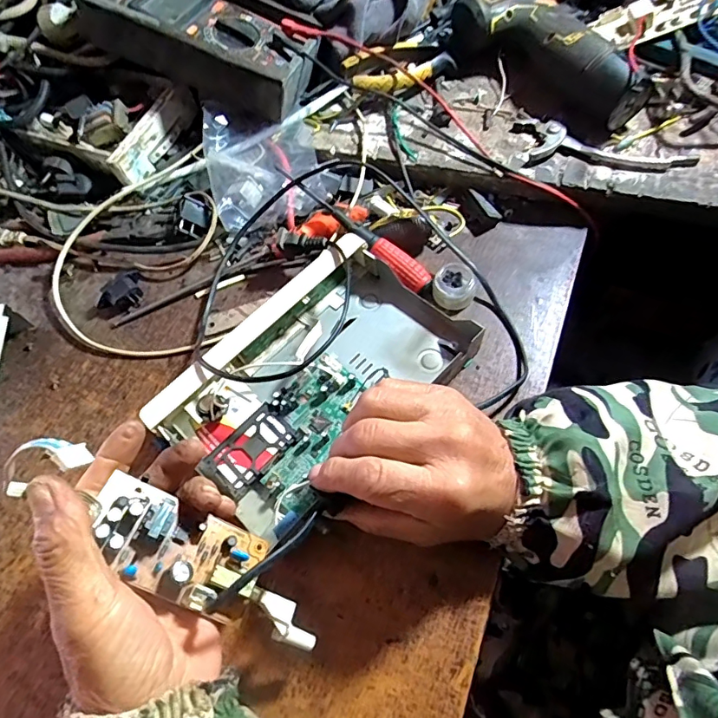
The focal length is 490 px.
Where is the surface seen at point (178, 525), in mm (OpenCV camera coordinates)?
(-104, 95, 281)

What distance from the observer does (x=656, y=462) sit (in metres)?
0.29

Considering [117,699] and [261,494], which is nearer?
[117,699]

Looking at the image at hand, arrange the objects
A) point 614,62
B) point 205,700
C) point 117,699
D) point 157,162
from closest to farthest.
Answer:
point 117,699 → point 205,700 → point 614,62 → point 157,162

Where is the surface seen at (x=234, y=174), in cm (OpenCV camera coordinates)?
(-12.3, -18.1, 48.2)

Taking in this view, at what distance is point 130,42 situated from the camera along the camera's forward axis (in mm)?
478

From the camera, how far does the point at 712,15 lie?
452mm

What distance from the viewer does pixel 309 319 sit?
1.368ft

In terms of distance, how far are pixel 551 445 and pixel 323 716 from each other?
21.1cm

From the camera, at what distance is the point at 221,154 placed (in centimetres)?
48.4

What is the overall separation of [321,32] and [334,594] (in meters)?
0.51

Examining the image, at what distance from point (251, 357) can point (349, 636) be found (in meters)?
0.21

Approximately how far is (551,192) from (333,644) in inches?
15.53

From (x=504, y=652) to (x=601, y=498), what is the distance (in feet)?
1.02

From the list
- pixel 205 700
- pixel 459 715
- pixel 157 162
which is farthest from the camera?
pixel 157 162

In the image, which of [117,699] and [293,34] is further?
[293,34]

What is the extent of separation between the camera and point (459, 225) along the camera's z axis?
0.45 metres

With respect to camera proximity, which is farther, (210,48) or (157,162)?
(157,162)

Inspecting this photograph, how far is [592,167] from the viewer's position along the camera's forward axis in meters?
0.43

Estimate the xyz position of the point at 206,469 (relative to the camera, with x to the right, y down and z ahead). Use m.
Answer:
(-0.111, 0.081, 0.356)

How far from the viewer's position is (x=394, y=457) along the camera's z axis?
0.27 metres

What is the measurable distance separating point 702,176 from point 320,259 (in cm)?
32.9

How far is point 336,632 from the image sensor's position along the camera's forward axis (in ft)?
1.02
